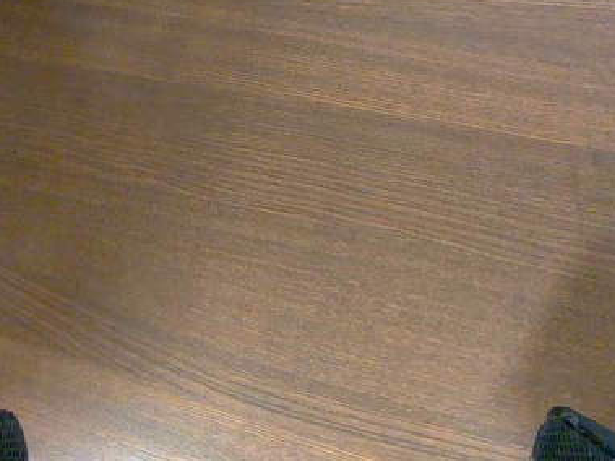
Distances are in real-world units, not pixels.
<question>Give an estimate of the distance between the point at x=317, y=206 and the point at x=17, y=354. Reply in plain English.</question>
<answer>distance from the point at x=317, y=206 to the point at x=17, y=354 is roughly 31.6cm</answer>
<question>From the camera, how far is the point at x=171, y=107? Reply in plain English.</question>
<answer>The distance between the lens and the point at x=171, y=107 is 50.4cm.</answer>
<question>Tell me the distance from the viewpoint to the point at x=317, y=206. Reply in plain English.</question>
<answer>Seen from the camera, the point at x=317, y=206 lies at a depth of 46.0cm.</answer>
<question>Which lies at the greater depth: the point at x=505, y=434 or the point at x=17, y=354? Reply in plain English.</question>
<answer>For the point at x=505, y=434 versus the point at x=17, y=354, the deeper object is the point at x=17, y=354.</answer>
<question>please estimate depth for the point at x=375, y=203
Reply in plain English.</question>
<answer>By my estimate, the point at x=375, y=203 is 45.2cm from the camera.</answer>
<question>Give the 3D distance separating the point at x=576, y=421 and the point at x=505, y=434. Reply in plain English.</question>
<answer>The real-world distance between the point at x=576, y=421 and the point at x=505, y=434 is approximately 35.4cm.</answer>
